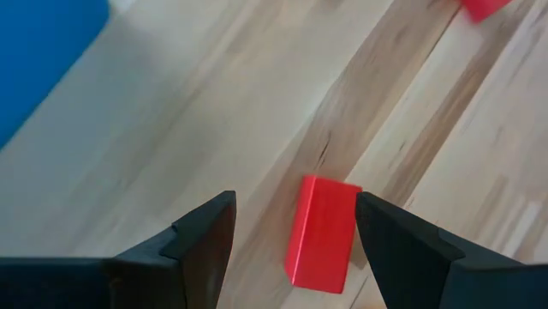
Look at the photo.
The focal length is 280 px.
Are the gripper and the red bar block located at x=322, y=232 aligned to within 0.87 inches? Answer yes or no. No
After a 0.6 inches push forward along its pointing axis, is the end effector still shy of the red bar block located at x=322, y=232? Answer yes or no. Yes
